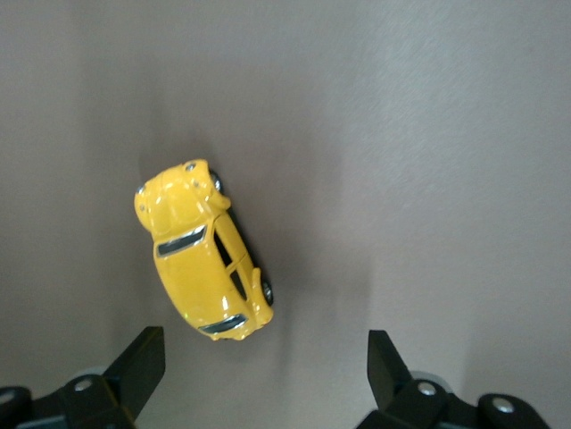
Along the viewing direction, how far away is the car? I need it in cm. 17.2 cm
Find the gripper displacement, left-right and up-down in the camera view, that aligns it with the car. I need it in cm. left 3.3 cm, up 4.3 cm
